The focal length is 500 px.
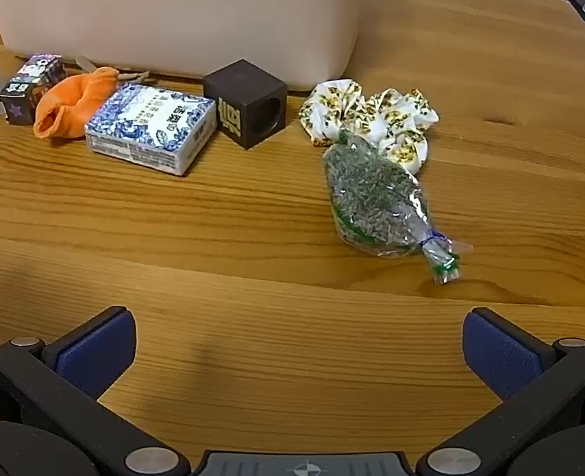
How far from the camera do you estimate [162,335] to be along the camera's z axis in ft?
0.715

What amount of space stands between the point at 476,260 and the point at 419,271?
1.28 inches

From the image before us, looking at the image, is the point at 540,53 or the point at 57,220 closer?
the point at 57,220

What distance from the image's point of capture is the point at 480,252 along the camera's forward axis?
255mm

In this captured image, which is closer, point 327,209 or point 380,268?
point 380,268

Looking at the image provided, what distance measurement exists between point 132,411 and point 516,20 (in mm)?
479

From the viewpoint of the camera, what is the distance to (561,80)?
377 millimetres

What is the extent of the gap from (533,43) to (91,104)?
38.5 centimetres

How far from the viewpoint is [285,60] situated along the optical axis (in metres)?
0.304

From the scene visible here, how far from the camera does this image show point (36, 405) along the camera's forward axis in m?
0.071

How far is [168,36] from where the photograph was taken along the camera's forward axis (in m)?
0.301

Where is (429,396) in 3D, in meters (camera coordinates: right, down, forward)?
(0.057, 0.068, 0.204)

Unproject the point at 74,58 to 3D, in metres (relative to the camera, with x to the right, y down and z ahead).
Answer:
(-0.160, -0.127, 0.333)

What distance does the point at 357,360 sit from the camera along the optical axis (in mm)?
215

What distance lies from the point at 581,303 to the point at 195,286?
194 millimetres

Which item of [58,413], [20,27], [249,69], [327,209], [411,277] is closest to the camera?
[58,413]

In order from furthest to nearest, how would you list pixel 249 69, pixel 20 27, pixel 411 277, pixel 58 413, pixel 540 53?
pixel 540 53 → pixel 20 27 → pixel 249 69 → pixel 411 277 → pixel 58 413

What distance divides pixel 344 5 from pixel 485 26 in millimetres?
221

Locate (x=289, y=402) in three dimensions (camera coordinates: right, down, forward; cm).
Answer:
(-0.1, 6.7, 20.1)

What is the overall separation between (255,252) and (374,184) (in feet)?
0.218

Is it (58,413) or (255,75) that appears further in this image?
(255,75)

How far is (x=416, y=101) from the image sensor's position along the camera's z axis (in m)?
0.290

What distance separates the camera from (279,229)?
0.260 m
